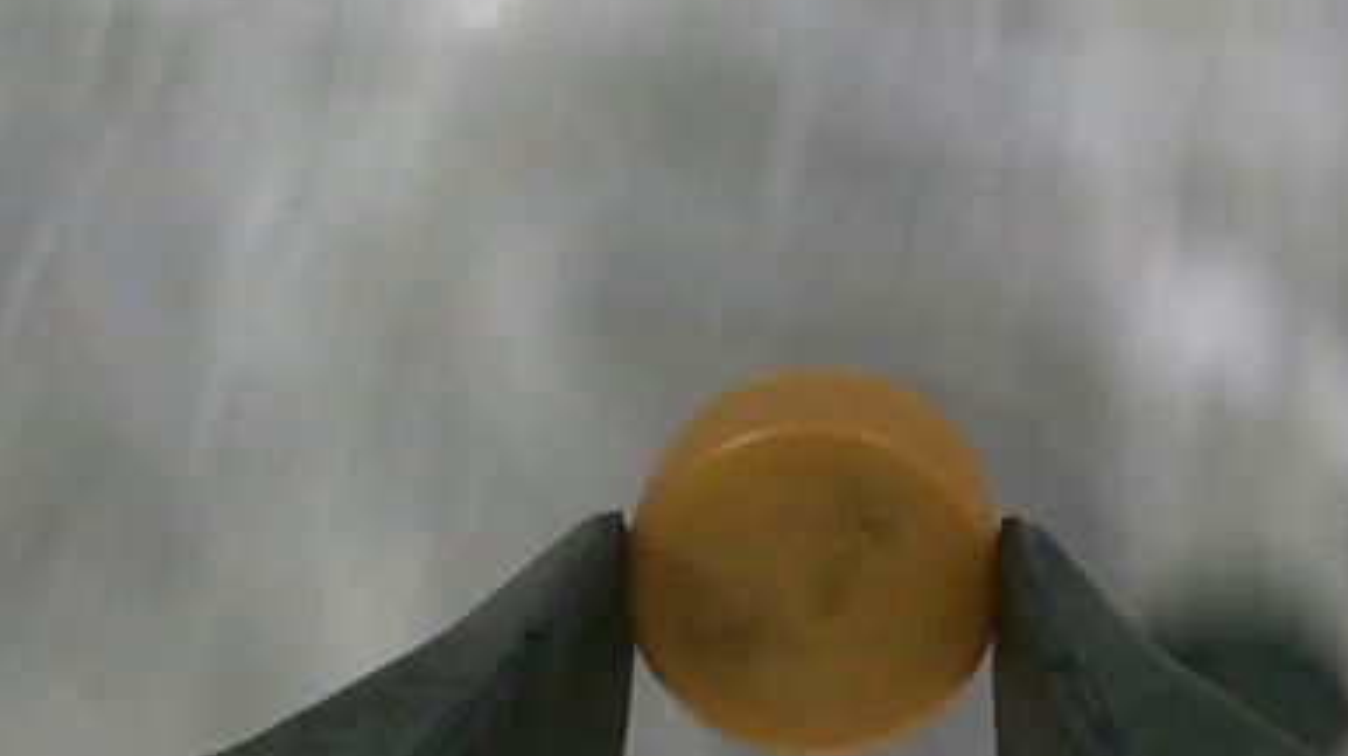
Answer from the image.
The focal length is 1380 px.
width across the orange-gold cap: 36 millimeters
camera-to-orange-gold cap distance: 133 millimeters
